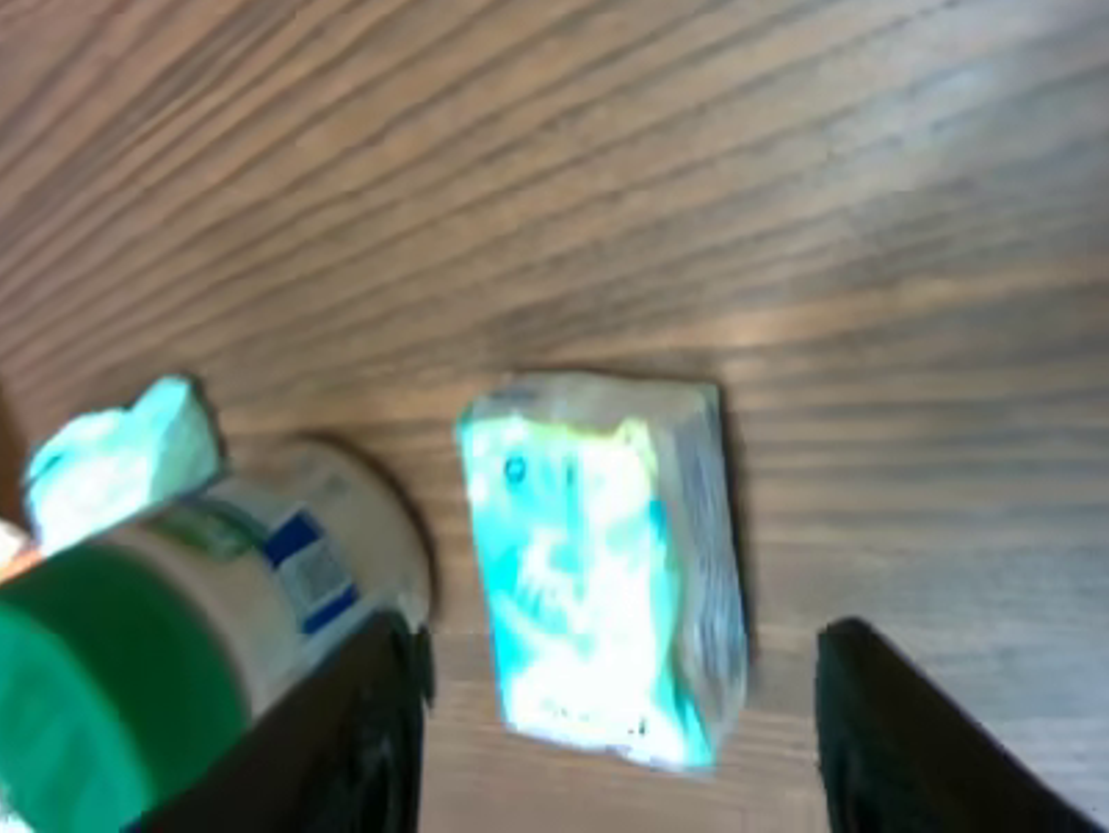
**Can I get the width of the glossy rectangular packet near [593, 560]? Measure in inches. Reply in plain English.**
The glossy rectangular packet near [593, 560] measures 2.1 in across.

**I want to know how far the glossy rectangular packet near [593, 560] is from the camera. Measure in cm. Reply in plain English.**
Seen from the camera, the glossy rectangular packet near [593, 560] lies at a depth of 16.8 cm.

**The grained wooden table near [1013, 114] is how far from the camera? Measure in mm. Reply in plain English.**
The grained wooden table near [1013, 114] is at a depth of 141 mm.

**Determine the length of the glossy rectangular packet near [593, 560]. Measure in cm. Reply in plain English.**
Lengthwise, the glossy rectangular packet near [593, 560] comes in at around 7.8 cm.

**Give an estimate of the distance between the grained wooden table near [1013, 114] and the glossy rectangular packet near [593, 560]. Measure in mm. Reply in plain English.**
The direct distance between the grained wooden table near [1013, 114] and the glossy rectangular packet near [593, 560] works out to 106 mm.

